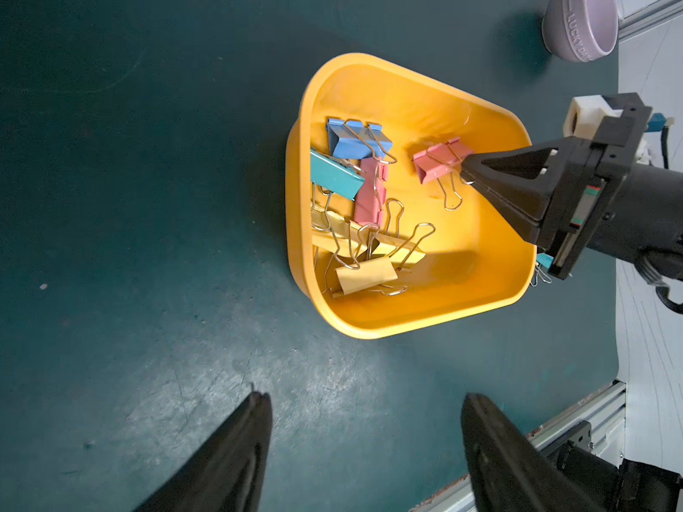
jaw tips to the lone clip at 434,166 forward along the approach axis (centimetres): 20.2
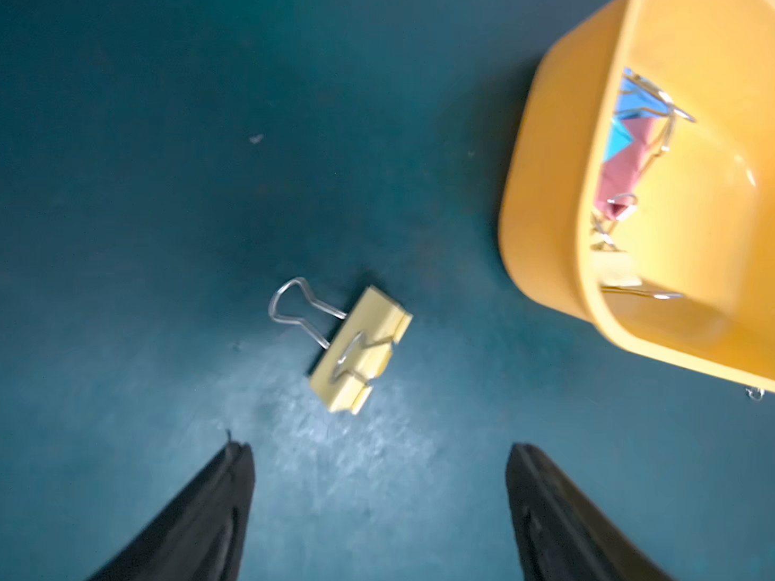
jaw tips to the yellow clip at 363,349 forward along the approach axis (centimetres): 6.3
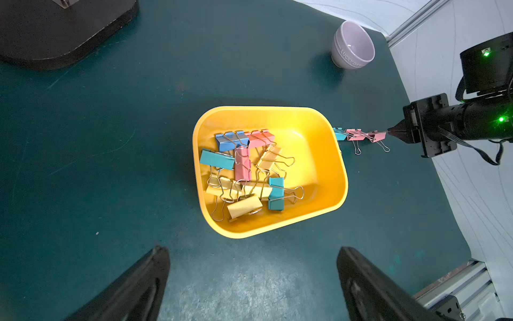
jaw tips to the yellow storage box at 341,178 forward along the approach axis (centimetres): 19.3
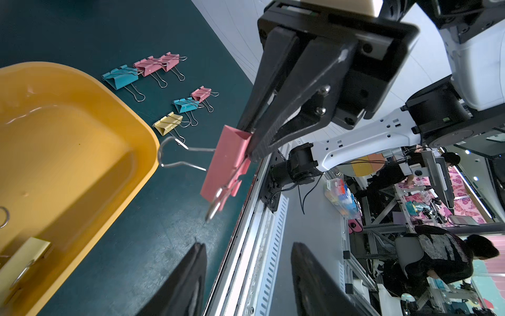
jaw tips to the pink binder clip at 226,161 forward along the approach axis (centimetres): 3.2
